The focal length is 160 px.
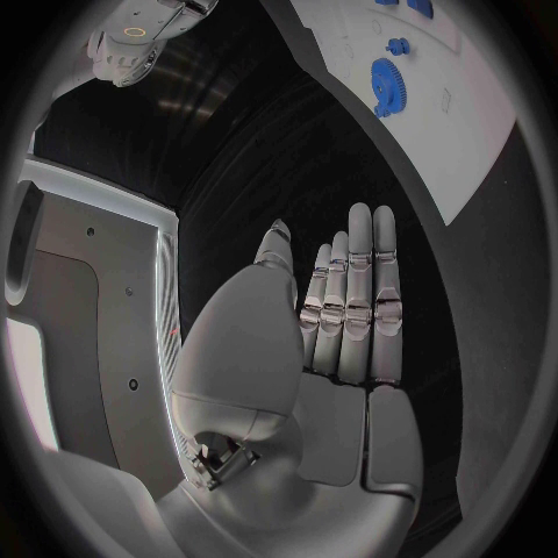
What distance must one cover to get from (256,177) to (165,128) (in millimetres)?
827

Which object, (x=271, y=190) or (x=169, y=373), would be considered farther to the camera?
(x=169, y=373)

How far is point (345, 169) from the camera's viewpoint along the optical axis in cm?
52.6

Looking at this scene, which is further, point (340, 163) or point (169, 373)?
point (169, 373)

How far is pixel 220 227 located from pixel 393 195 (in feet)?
3.027

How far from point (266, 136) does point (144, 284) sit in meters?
1.342

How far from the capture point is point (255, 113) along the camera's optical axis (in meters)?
0.891

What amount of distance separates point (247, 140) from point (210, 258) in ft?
2.239

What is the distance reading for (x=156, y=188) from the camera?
3.709ft

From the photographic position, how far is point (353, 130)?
0.511m

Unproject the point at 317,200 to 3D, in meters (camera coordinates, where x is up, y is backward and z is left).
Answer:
(0.248, -0.584, -0.141)

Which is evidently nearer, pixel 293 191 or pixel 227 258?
pixel 293 191

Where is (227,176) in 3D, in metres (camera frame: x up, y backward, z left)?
(0.574, -0.975, 0.374)

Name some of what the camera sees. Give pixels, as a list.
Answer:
- blue gear (387, 85)

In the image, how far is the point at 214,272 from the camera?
94.0 centimetres

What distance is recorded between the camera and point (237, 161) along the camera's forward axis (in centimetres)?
92.4

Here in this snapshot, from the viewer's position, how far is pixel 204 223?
3.557 feet

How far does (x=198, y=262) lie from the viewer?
1082 mm
